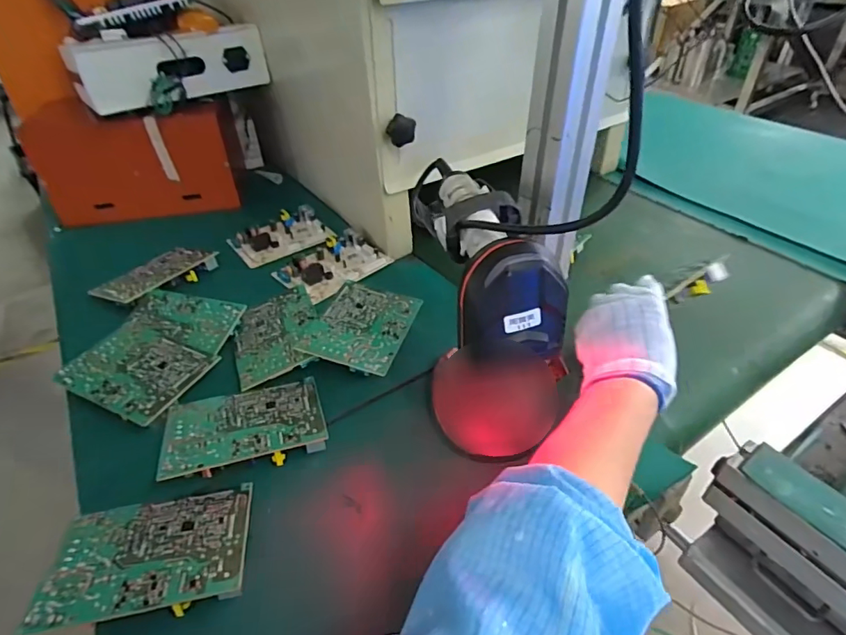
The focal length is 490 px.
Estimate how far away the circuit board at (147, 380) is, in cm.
51.5
